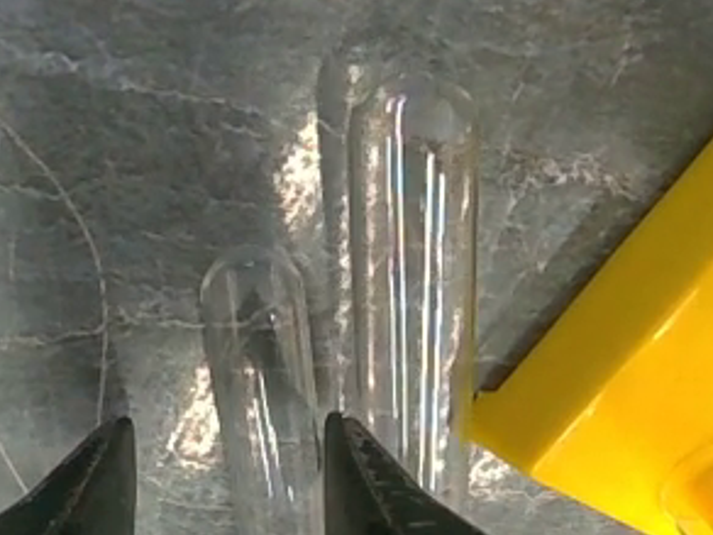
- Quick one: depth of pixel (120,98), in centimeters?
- 12.7 cm
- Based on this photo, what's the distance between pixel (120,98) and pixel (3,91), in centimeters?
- 1.5 cm
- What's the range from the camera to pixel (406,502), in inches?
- 4.2 in
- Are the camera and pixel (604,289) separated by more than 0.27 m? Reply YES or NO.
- NO
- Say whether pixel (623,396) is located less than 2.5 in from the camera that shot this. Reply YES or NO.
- NO
